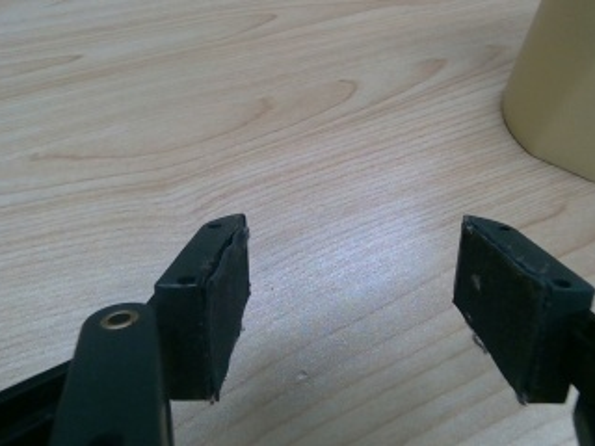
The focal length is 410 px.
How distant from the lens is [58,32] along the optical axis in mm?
203

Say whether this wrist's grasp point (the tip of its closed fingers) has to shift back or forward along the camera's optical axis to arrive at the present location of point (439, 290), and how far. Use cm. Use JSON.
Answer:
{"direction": "forward", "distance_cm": 2.4}

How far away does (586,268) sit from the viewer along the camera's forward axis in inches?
5.60

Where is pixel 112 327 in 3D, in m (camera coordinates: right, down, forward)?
(-0.029, 0.017, 0.065)

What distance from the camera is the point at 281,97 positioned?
0.184 m

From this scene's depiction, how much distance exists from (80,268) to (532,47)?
0.185m

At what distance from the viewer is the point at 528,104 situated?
6.28 inches

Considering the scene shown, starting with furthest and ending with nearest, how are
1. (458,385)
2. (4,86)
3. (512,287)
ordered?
(4,86), (458,385), (512,287)

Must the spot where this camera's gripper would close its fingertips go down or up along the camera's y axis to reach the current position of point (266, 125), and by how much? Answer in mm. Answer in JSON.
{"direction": "up", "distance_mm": 50}

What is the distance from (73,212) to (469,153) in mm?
158

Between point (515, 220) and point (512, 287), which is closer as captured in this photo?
point (512, 287)

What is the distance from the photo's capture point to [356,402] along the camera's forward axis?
0.390 feet

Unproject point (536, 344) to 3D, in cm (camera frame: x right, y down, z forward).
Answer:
(4.3, 2.2, 7.0)

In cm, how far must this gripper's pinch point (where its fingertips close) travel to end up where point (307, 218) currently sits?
4.1

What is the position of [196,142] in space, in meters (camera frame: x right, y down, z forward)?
(-0.042, -0.033, 0.169)

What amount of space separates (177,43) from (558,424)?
0.718 ft

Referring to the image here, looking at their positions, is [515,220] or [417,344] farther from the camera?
[515,220]

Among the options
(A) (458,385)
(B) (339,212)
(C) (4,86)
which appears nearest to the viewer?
(A) (458,385)

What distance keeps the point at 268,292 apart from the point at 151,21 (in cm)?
16.1

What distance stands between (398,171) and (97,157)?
121mm

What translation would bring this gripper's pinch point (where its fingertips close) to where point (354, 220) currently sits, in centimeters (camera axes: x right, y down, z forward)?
(0.7, -0.9, 3.8)

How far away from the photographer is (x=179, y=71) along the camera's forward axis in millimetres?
190

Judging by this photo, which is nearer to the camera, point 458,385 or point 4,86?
point 458,385

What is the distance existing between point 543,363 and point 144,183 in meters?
0.141

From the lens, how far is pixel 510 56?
0.204m

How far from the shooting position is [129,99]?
7.10 inches

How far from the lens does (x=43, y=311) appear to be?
13.1 cm
